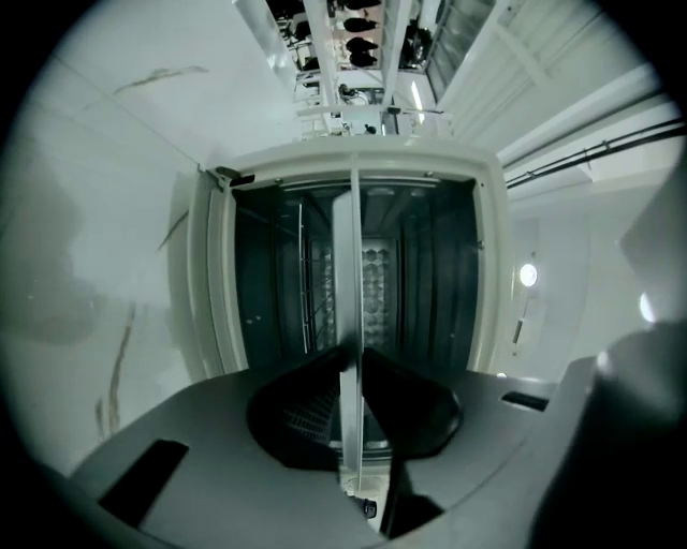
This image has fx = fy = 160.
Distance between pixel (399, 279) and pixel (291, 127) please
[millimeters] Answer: around 426 mm
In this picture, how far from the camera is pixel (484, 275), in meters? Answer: around 0.106 m
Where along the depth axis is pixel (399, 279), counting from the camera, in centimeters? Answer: around 32.7 cm
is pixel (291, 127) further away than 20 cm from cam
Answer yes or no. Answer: yes
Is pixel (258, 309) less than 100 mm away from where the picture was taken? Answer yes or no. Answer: no
